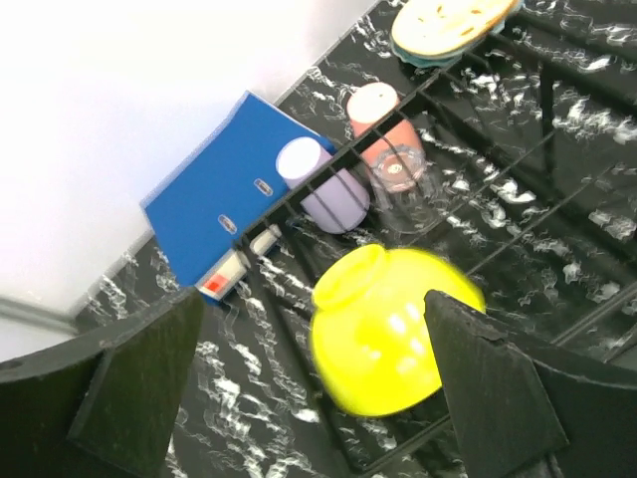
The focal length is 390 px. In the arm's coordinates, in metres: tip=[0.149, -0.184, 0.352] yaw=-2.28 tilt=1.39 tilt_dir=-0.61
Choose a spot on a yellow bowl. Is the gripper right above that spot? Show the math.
Yellow bowl: pixel (370, 346)
Spot straight below the gripper: (379, 335)
Error right in the picture ≈ -0.006 m
Error up in the picture ≈ -0.004 m
Picture right, in the arm's axes = (cos(yaw), sin(yaw)) = (cos(-2.28), sin(-2.28)) = (-0.651, -0.759)
Picture up, in the arm's axes = (-sin(yaw), cos(yaw)) = (0.759, -0.651)
Move = error right × picture right + error up × picture up = -0.006 × (-0.651, -0.759) + (-0.004) × (0.759, -0.651) = (0.001, 0.007) m
Target = tip + move = (0.149, -0.184) + (0.001, 0.007) = (0.150, -0.177) m
Length of the move = √(0.001² + 0.007²) = 0.007 m
Lined up (within 0.02 m)? 0.007 < 0.02, so yes
